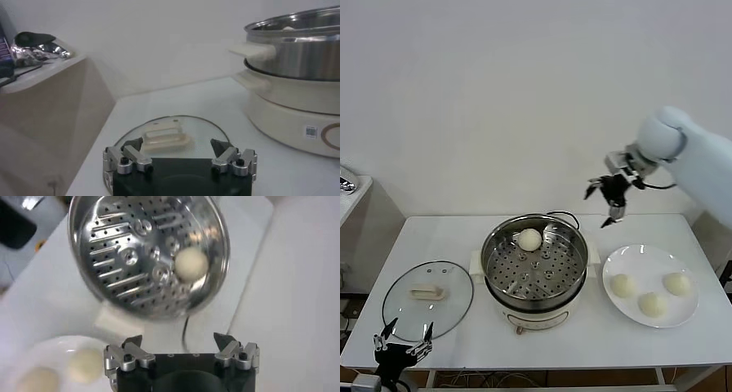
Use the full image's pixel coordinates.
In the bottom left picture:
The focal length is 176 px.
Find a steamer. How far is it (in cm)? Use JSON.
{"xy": [149, 249], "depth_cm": 37.4}
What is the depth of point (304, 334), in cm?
37.8
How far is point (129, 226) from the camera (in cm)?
36.5
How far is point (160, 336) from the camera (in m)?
0.515
